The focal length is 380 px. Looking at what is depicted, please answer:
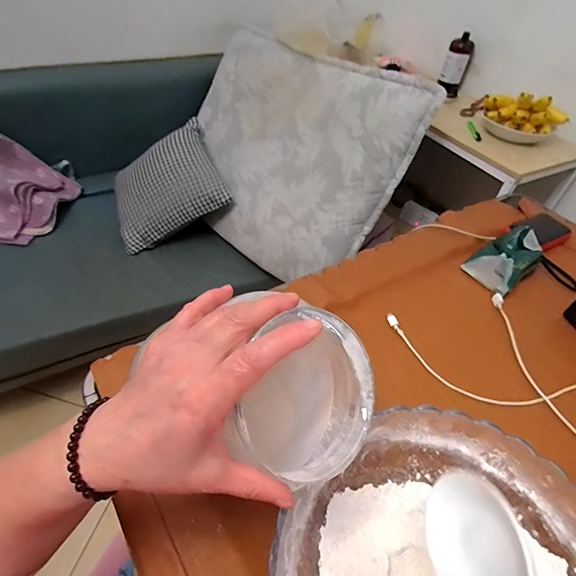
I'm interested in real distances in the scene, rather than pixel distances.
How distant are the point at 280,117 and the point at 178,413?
1133 millimetres

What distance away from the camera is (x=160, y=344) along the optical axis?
241mm

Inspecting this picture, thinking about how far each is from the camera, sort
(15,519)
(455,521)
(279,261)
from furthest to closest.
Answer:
1. (279,261)
2. (455,521)
3. (15,519)

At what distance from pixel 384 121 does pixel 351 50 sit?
557mm

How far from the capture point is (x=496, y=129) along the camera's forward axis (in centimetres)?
105.1

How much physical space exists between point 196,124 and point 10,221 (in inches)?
26.72

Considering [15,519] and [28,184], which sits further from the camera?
[28,184]

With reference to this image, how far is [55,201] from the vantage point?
126.7 centimetres

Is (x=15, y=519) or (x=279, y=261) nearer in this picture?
(x=15, y=519)

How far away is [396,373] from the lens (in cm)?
53.0

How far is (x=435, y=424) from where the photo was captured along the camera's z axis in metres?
0.377

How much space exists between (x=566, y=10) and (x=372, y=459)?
51.53 inches

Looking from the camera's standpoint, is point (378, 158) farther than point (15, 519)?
Yes

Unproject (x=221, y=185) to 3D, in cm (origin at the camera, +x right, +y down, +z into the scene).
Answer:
(-20.3, -30.8, 115.2)

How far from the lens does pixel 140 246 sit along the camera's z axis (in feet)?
3.855

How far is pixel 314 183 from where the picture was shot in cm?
106.6

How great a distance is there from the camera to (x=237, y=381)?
20.7 cm

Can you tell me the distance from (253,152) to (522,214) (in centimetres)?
76.9

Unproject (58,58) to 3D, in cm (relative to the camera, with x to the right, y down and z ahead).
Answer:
(-66.8, -66.8, 110.9)

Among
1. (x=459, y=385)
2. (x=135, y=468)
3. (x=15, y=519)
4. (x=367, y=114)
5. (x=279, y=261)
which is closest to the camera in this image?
(x=135, y=468)

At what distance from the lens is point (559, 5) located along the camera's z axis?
106.6 centimetres

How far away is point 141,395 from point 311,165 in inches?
37.26

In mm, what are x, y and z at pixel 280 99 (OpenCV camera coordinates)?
(-24, -575, 1177)
